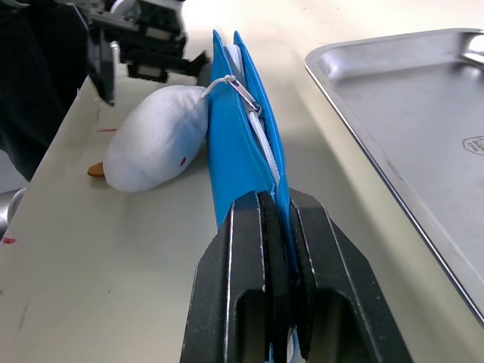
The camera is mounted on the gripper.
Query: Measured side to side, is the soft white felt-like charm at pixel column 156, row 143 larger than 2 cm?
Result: yes
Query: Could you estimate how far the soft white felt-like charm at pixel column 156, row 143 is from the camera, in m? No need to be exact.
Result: 0.17 m
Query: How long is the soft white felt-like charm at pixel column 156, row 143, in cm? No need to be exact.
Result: 8 cm
